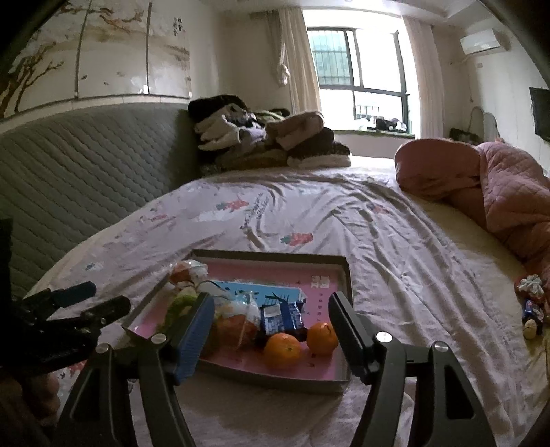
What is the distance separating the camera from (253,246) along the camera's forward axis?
1.506 ft

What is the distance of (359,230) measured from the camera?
1.528 feet

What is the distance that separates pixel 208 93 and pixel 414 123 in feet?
9.050

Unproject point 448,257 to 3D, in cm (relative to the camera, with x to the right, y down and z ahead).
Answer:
(35.3, 3.3, 31.5)

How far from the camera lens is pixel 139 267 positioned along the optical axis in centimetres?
40.7

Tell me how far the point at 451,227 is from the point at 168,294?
27.51 inches

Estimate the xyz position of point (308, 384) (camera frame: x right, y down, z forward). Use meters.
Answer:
(0.034, 0.137, 0.166)

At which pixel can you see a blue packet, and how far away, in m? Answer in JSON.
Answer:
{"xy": [282, 316], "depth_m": 0.243}

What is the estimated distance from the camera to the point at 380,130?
230.5 cm

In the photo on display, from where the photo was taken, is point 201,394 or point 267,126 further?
point 267,126

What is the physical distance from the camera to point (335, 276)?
1.102 feet

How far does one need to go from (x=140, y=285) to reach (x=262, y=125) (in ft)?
4.862

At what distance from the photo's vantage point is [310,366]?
0.657 ft

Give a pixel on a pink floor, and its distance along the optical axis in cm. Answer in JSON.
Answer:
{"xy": [327, 275], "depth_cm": 34.3}

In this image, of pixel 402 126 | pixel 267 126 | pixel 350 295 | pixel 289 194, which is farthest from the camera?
pixel 402 126

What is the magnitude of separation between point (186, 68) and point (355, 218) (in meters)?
1.975

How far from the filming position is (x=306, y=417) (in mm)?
149

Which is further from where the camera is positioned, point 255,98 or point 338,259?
point 255,98

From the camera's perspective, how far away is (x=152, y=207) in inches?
30.18
